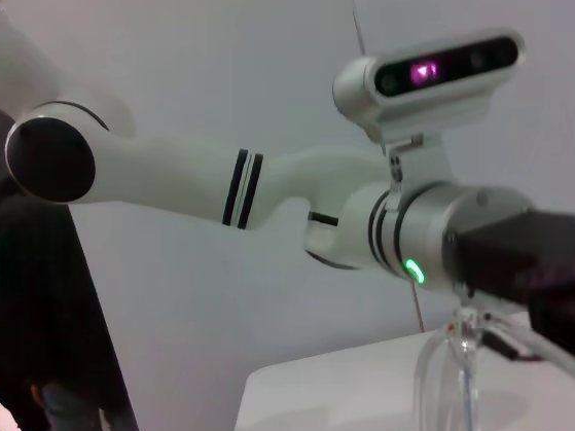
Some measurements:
Operator: What's the z-distance of the spot at pixel <190, 234> from the camera? A rough figure will do.
Robot: Roughly 734 millimeters from the viewpoint.
Operator: Is the spot at pixel <277, 180> nearer to the camera than the spot at pixel <172, 403>, or the other way round?
Robot: I'd say the spot at pixel <277, 180>.
Operator: The spot at pixel <307, 338> further away than the spot at pixel <207, 172>?
Robot: yes
Operator: Is the spot at pixel <20, 58> less than 900 millimeters away from where the picture was taken?
Robot: yes
